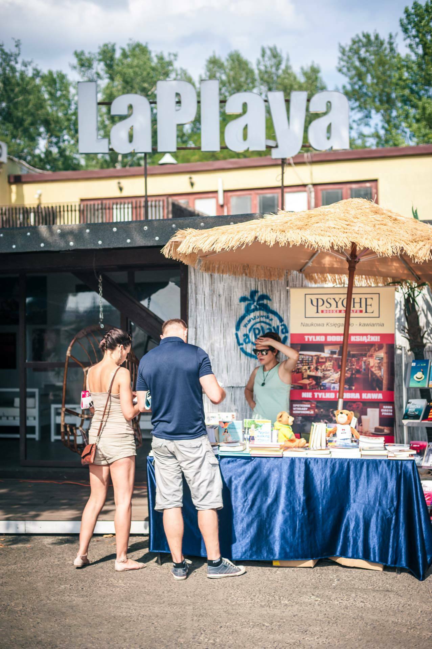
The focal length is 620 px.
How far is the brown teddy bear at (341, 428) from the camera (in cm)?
481.6
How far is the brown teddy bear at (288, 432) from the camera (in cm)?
484.4
